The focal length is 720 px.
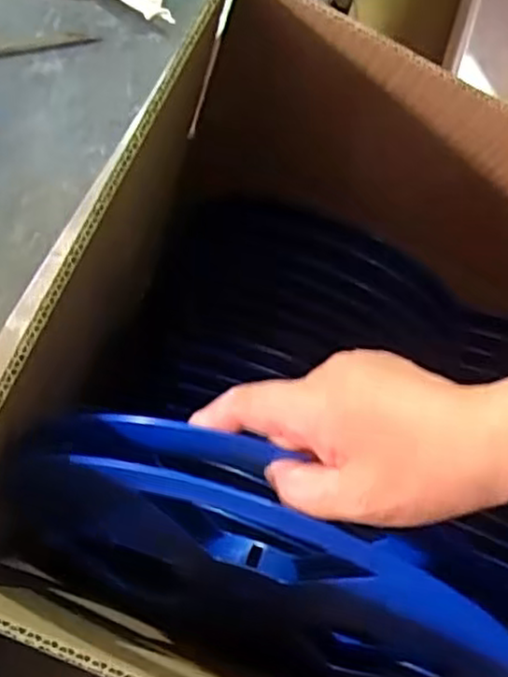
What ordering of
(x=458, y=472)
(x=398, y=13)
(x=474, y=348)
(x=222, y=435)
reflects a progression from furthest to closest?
(x=398, y=13) > (x=474, y=348) > (x=222, y=435) > (x=458, y=472)

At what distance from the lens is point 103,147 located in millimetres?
593

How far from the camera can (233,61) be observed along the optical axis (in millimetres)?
478

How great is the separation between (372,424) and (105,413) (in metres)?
0.134

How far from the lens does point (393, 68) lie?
433 millimetres

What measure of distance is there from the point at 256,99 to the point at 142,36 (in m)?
0.176

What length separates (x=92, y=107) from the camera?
610 millimetres

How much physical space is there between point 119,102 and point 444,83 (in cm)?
29.2

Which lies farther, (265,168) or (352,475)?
(265,168)

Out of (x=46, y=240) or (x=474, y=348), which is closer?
(x=46, y=240)

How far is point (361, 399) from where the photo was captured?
29.6 cm

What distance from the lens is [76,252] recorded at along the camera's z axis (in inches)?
12.37

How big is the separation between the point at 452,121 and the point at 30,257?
33.5cm

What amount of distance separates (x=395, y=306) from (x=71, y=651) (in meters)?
0.404

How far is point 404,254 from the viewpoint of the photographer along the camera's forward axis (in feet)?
2.027

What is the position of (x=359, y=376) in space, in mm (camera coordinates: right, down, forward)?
(45, 16, 305)

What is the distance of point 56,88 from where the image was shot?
2.024 ft

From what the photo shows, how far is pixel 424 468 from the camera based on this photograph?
0.925ft

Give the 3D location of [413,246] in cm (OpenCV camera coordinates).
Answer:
(13.4, -7.6, 61.2)

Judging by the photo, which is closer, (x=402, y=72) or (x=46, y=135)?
(x=402, y=72)

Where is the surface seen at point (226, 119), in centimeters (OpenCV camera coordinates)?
(-2.0, -15.9, 53.3)

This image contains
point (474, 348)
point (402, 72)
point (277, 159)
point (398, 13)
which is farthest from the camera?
point (398, 13)

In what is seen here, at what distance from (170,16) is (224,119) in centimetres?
15.2
